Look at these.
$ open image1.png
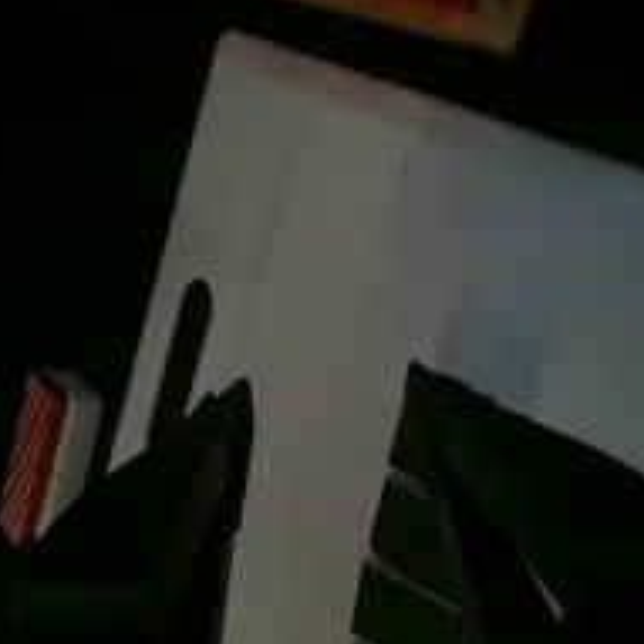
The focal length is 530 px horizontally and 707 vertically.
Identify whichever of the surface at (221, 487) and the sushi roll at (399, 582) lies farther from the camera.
sushi roll at (399, 582)
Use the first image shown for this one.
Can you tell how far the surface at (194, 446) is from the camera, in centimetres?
10.4
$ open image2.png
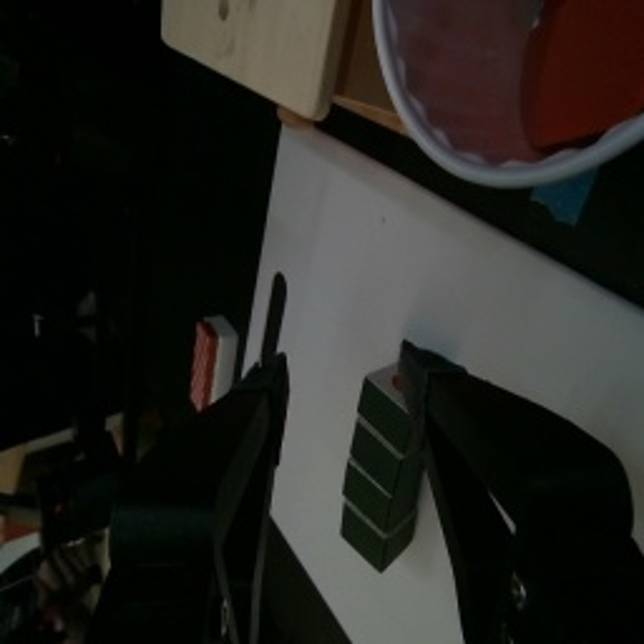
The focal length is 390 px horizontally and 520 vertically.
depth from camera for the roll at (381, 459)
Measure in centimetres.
22.3
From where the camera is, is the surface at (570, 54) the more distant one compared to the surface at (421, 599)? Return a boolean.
false
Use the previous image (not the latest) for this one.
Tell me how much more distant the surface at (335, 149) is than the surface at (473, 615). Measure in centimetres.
11.5
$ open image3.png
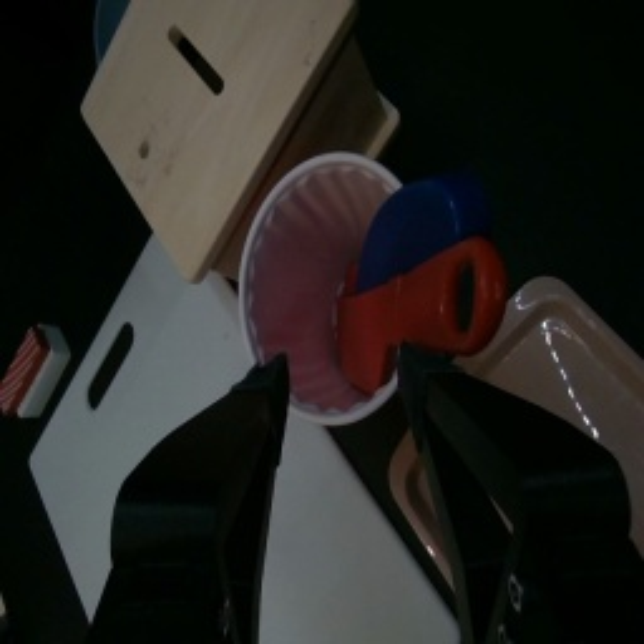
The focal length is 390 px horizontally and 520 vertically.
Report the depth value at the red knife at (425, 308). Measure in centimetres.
12.0
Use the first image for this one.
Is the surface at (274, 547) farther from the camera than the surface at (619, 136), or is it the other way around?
surface at (274, 547)
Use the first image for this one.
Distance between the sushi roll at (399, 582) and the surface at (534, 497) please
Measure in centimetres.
9.3
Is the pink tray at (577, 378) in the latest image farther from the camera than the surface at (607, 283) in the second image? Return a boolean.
true
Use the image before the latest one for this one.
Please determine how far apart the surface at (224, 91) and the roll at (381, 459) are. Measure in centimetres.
28.9
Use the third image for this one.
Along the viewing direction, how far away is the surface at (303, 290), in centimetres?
24.3
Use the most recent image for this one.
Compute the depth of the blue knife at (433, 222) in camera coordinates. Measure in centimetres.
12.4
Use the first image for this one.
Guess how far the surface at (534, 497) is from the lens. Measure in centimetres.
8.2
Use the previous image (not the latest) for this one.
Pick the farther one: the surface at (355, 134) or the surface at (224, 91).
surface at (224, 91)
